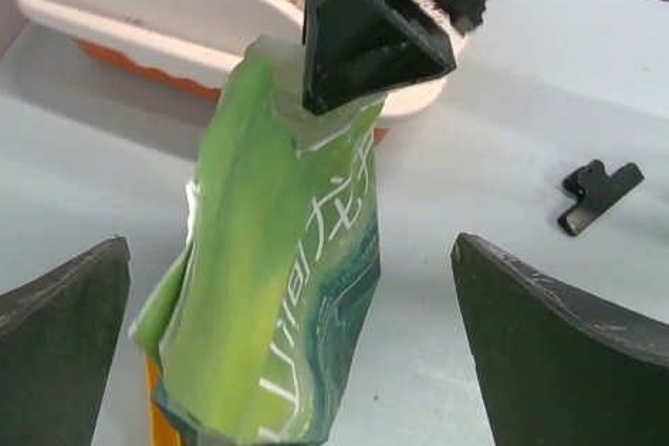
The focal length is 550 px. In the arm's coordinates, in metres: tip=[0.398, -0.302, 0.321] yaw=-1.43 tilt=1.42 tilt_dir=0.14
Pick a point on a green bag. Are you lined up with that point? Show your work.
Green bag: pixel (252, 323)
Spot straight below the gripper: (300, 365)
Offset right in the picture ≈ -0.020 m
Offset up in the picture ≈ 0.005 m
Picture right, in the arm's axes = (cos(yaw), sin(yaw)) = (cos(-1.43), sin(-1.43)) = (0.140, -0.990)
Picture up, in the arm's axes = (-sin(yaw), cos(yaw)) = (0.990, 0.140)
Move = offset right · picture right + offset up · picture up = -0.020 · (0.140, -0.990) + 0.005 · (0.990, 0.140) = (0.002, 0.021) m
Target = tip + move = (0.398, -0.302) + (0.002, 0.021) = (0.400, -0.281) m
Distance to move = √(0.002² + 0.021²) = 0.021 m
Lined up (within 0.02 m)? 0.021 ≥ 0.02, so no
